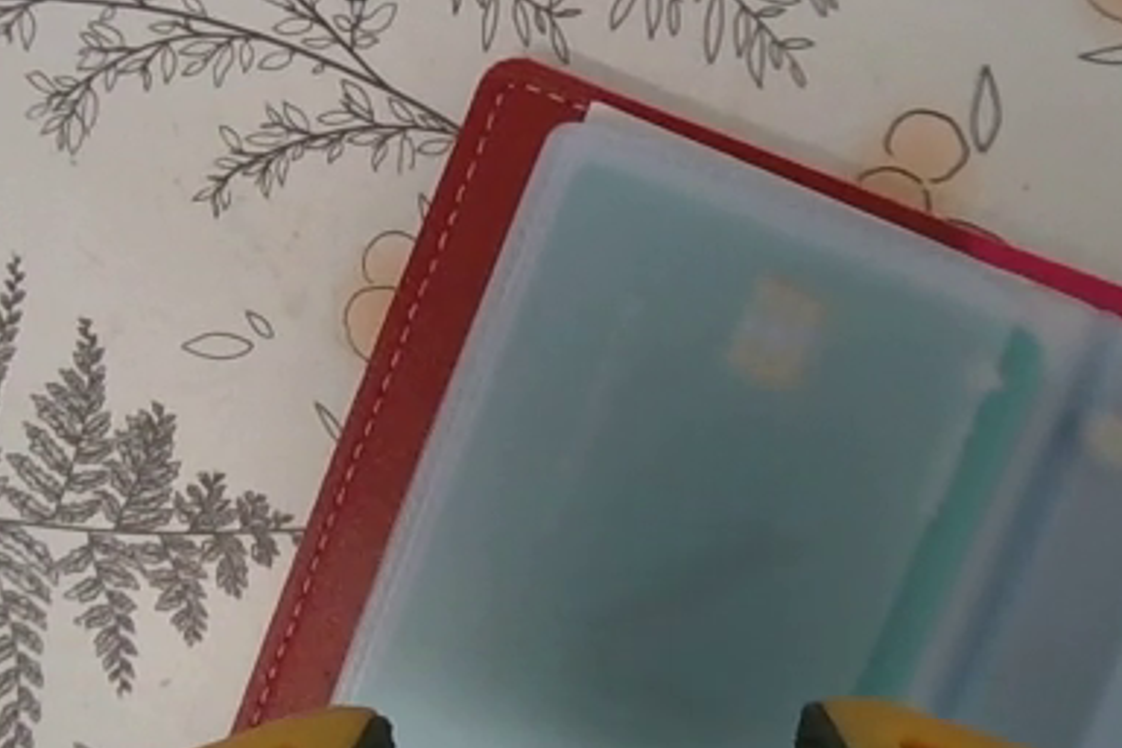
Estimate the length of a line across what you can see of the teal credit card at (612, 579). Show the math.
Physical size ≈ 5.8 cm
Endpoints: (412, 497), (889, 694)
Apparent size = √((889 − 412)² + (694 − 497)²) = 516 px
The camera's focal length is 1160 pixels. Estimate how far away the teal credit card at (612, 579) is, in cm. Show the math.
Depth = focal length × physical size / apparent size = 1160 × 5.8 / 516 = 13.0 cm
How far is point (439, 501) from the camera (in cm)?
13.3
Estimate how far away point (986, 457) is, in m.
0.122
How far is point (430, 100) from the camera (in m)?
0.140
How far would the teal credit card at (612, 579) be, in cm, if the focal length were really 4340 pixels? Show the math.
Depth = focal length × physical size / apparent size = 4340 × 5.8 / 516 = 48.8 cm
